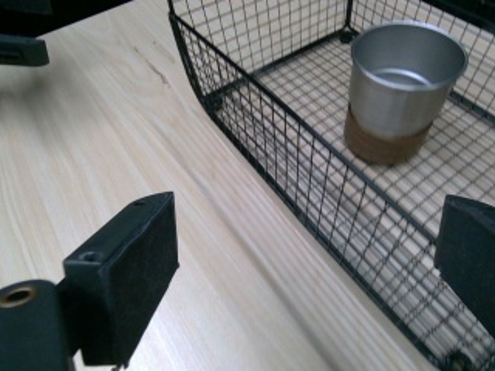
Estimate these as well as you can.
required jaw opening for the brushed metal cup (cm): 6
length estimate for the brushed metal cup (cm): 11
